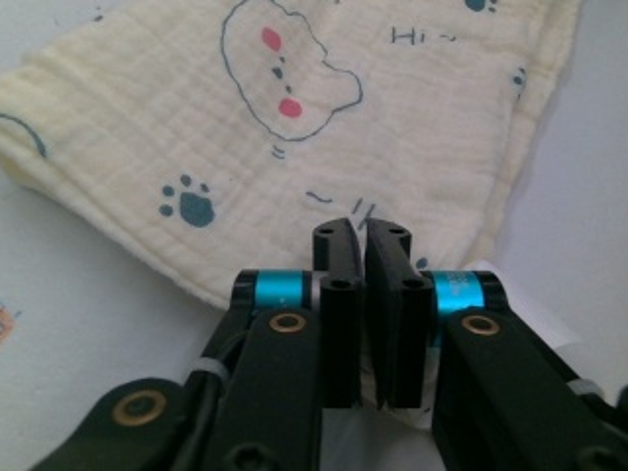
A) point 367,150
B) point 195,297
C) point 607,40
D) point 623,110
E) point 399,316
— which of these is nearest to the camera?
point 399,316

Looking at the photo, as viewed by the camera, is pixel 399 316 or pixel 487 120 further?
pixel 487 120

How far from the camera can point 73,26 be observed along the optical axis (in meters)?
0.165

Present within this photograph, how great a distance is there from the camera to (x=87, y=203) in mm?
95

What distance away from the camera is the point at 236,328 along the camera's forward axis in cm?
7.8

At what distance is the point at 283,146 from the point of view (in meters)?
0.137

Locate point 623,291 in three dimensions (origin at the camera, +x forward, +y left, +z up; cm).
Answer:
(12.8, -9.4, -1.7)

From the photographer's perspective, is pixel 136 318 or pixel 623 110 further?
pixel 623 110

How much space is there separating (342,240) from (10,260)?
0.090m

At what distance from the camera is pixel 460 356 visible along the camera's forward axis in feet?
0.215

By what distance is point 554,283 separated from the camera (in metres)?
0.127

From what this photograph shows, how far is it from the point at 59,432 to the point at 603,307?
0.481 ft

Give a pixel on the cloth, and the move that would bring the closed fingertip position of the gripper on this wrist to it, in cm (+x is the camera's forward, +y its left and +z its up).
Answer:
(275, 148), offset (2.1, 2.2, 3.5)

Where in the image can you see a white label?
[544, 324]

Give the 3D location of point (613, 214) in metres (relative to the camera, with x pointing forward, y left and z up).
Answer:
(0.143, -0.102, 0.007)

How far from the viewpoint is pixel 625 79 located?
7.19 inches

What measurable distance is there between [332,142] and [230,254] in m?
0.058

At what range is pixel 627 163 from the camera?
15.6cm

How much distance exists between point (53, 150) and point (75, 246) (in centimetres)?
3.4
